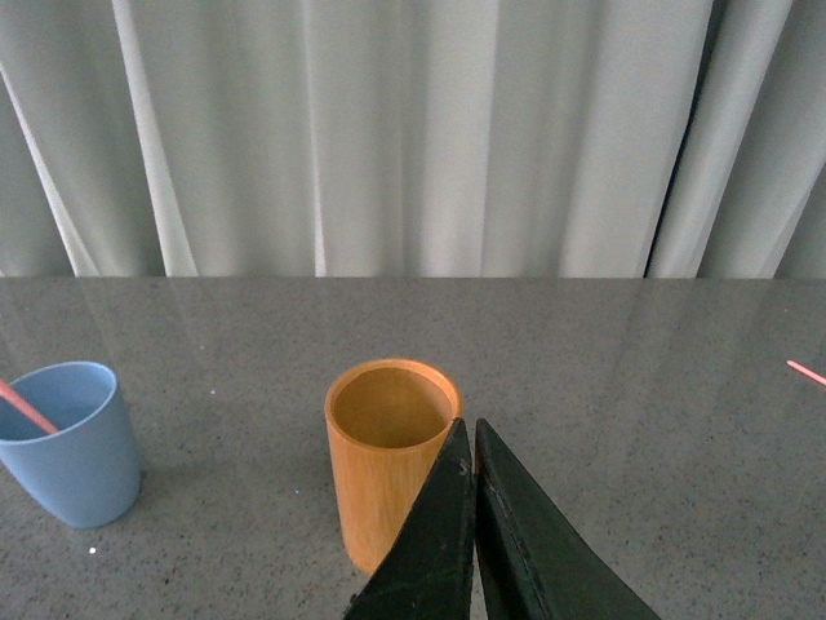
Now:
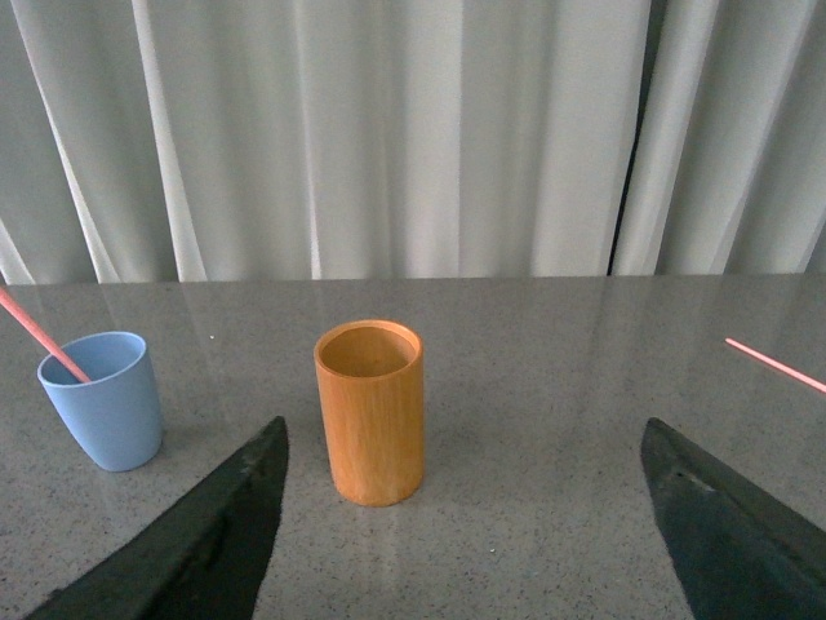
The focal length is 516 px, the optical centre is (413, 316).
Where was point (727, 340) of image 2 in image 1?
[789, 362]
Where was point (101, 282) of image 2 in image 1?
[77, 275]
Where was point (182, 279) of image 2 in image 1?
[169, 273]
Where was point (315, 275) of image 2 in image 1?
[319, 271]
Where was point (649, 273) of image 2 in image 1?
[693, 274]
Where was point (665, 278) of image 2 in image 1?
[711, 282]
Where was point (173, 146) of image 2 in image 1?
[156, 124]
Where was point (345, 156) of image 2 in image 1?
[355, 139]
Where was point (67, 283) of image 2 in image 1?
[39, 276]
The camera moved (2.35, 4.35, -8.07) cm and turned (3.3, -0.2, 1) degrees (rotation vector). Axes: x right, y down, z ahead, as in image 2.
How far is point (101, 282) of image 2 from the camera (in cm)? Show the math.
Same point in image 1: (77, 275)
Lens distortion: small
Corrected for the turn = (77, 275) rotated by (-3.3, 0.2, -1) degrees = (80, 311)
Parallax in y = 311 - 282 = 29 px
Pixels from centre = 311 - 316 = -5 px
Depth = (focal length · move down - pixels from centre · move ahead) / parallax = (516 · 4.35 - (-5) · (-8.07)) / 29 = (2244.6 - 40.35) / 29 = 2204.25 / 29 = 76.0 cm
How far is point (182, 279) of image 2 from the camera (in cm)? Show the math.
Same point in image 1: (169, 273)
Lens distortion: small
Corrected for the turn = (169, 273) rotated by (-3.3, 0.2, -1) degrees = (171, 307)
Parallax in y = 307 - 279 = 28 px
Pixels from centre = 307 - 316 = -9 px
Depth = (focal length · move down - pixels from centre · move ahead) / parallax = (516 · 4.35 - (-9) · (-8.07)) / 28 = (2244.6 - 72.63) / 28 = 2171.97 / 28 = 77.6 cm
